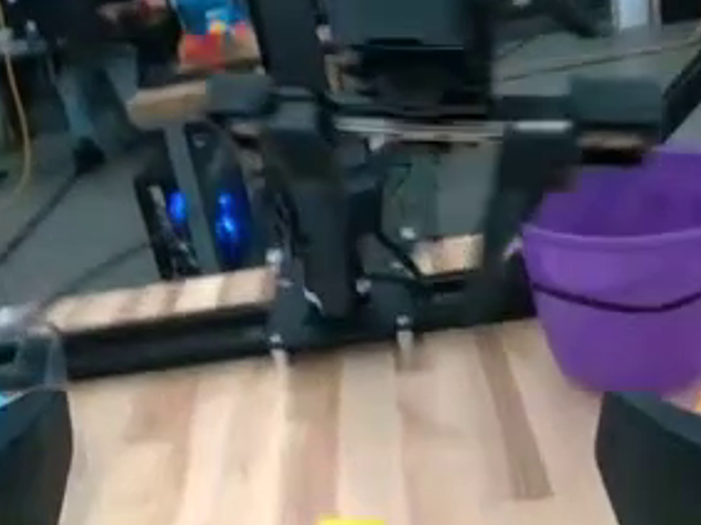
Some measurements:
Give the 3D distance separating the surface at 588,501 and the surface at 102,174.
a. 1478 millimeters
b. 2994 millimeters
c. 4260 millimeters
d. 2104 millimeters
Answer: c
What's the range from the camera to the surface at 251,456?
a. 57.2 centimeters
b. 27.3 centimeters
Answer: a
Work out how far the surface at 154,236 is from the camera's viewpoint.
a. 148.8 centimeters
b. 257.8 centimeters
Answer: b
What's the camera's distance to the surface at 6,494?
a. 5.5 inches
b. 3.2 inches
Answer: b
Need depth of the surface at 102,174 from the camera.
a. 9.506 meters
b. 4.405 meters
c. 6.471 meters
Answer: b
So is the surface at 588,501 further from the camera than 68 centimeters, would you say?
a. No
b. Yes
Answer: a
